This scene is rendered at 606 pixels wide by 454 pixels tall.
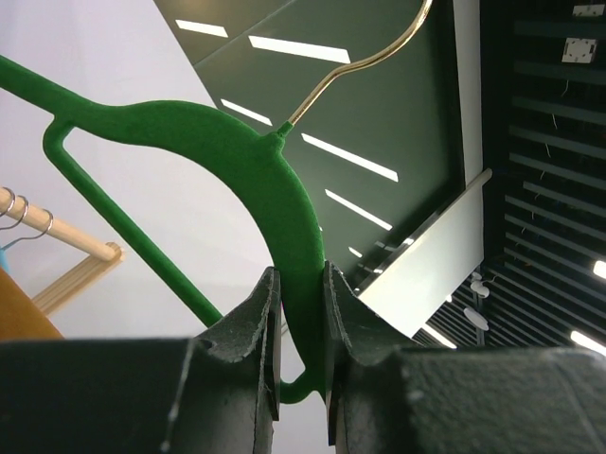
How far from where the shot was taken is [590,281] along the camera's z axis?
197.7 centimetres

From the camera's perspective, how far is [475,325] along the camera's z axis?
316.2 centimetres

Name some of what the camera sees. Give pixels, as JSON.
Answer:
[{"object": "gold wire hook", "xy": [370, 60]}, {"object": "hanger", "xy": [189, 132]}]

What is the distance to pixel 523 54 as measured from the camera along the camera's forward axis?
1455mm

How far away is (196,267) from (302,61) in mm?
679

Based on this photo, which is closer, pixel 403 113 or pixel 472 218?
pixel 403 113

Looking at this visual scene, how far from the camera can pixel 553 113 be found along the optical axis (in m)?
1.496

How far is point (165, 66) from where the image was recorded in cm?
75.4

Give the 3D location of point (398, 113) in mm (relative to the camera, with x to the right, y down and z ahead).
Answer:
(364, -470, 1501)

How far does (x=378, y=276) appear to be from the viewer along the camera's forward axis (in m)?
1.785

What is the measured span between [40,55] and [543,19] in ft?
5.047

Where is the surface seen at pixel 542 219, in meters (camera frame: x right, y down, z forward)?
(1.261, -0.047, 1.983)

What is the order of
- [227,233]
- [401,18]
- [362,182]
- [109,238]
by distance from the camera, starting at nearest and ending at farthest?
[109,238], [227,233], [401,18], [362,182]

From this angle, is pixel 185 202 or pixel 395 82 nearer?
pixel 185 202

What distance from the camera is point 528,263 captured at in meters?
2.211

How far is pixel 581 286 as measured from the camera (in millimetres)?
1996

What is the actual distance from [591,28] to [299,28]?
0.979 m

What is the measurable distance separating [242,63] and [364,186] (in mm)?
784
